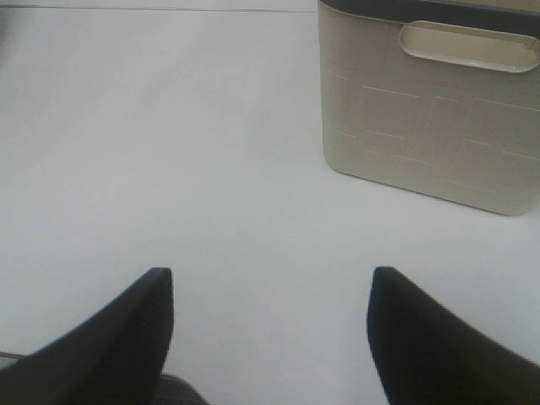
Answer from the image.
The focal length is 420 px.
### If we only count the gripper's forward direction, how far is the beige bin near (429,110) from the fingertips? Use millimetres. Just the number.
237

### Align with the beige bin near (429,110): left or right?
right

